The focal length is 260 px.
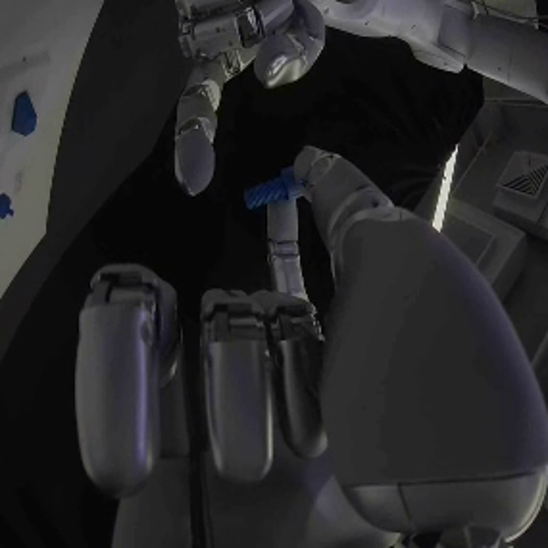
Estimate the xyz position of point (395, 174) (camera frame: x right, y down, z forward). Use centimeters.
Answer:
(60.4, -41.2, 116.3)

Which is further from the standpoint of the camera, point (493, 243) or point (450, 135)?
point (493, 243)

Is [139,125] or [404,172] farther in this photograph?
[404,172]

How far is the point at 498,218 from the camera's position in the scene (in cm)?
205.3

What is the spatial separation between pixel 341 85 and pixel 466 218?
212.3 centimetres

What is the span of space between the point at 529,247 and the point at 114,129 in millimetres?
3139

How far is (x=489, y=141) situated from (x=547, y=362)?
229.0 cm

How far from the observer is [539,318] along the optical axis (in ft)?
4.852

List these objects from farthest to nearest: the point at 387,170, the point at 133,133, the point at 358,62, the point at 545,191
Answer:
the point at 545,191 → the point at 387,170 → the point at 358,62 → the point at 133,133

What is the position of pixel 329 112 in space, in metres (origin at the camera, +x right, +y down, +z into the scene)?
(0.214, -0.538, 0.967)

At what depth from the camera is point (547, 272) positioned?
1.538 metres

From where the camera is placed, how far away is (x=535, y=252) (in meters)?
1.676

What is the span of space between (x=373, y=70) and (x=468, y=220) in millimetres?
2011

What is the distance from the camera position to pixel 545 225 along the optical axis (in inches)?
61.93

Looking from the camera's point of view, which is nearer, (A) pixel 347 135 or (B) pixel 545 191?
(A) pixel 347 135

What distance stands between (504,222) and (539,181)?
0.651 meters

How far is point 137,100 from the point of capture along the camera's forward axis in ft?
1.210

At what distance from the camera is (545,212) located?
159.4cm

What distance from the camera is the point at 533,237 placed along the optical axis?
1.733 metres

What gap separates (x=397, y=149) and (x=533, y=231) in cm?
212.1

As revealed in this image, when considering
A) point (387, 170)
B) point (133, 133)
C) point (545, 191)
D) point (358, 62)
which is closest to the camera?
point (133, 133)

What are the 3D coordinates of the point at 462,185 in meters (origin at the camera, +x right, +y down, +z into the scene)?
(2.129, -0.826, 2.341)

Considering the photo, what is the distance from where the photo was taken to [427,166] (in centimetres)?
119.6
